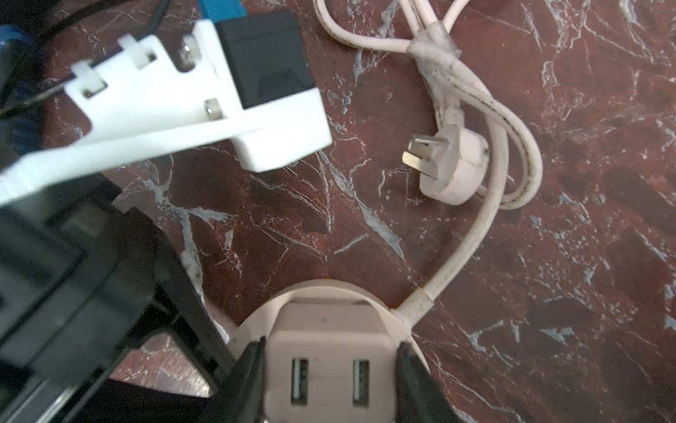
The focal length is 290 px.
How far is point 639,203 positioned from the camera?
17.4 cm

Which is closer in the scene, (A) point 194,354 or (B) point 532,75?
(A) point 194,354

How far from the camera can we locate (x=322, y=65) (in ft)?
0.596

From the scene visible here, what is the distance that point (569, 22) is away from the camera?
7.41 inches

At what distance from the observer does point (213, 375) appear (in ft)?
0.338

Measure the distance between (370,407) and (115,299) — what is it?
0.234 ft

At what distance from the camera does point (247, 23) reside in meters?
0.085

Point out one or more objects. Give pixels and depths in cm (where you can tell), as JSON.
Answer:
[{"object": "square pinkish plug", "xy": [329, 379], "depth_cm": 8.8}, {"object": "socket", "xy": [323, 288]}, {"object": "three-pin connector", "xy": [449, 163], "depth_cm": 14.9}]

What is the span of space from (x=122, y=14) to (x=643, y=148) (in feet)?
1.110

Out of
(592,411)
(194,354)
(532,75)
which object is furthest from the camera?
(532,75)

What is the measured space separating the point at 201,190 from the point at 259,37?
0.107 meters

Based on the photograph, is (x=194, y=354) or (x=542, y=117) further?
(x=542, y=117)

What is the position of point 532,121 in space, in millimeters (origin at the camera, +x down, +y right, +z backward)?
(-51, 118, -179)

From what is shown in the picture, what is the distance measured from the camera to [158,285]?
8.0cm

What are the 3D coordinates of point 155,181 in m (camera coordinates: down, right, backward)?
(-0.017, -0.110, -0.170)

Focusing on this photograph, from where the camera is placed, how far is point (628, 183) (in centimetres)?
17.6

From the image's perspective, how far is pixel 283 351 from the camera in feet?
0.287

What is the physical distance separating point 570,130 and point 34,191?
0.241 metres
